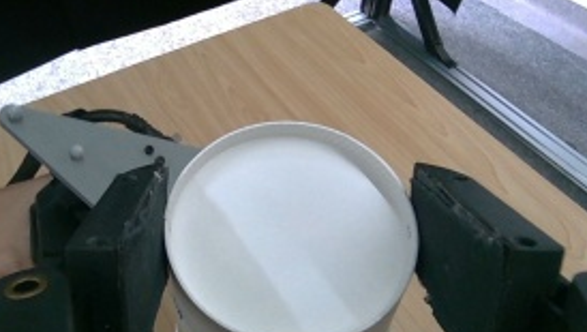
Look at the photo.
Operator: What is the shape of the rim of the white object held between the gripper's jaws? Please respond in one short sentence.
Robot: The rim of the white object is round.
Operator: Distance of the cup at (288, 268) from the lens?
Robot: 3.4 inches.
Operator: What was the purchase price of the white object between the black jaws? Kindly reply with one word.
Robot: Unknown
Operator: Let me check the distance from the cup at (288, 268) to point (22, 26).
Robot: 54.0 inches.
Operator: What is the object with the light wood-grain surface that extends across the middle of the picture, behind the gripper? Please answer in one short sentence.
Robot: It appears to be a table.
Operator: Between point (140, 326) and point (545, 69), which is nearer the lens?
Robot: Point (140, 326).
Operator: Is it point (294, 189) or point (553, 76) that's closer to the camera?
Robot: Point (294, 189).
